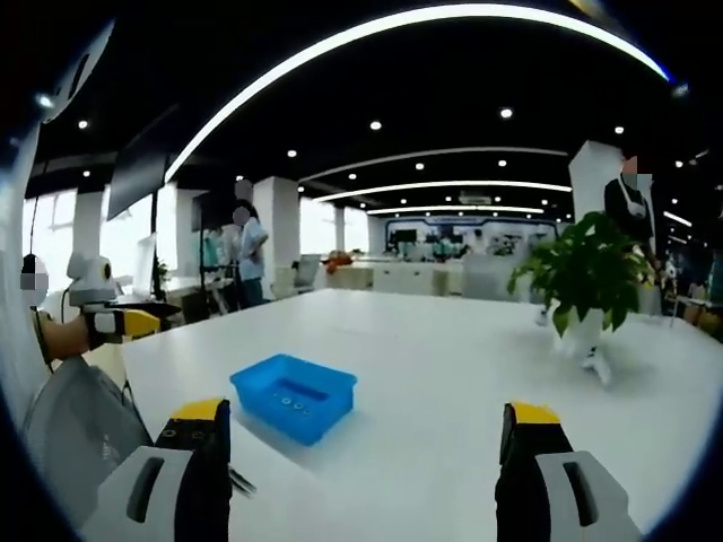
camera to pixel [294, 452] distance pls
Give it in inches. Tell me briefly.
In this image, the depth of pixel [294, 452] is roughly 9.2 inches.
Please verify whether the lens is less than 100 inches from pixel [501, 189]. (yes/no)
No
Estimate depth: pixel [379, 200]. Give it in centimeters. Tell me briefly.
The range from the camera to pixel [379, 200] is 558.0 centimeters.
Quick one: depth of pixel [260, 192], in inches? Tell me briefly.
The camera is separated from pixel [260, 192] by 154.9 inches.
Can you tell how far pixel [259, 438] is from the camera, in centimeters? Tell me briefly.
The range from the camera to pixel [259, 438] is 24.8 centimeters.
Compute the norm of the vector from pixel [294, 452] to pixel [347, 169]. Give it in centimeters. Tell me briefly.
In the real scene, pixel [294, 452] and pixel [347, 169] are separated by 472.2 centimeters, point to point.
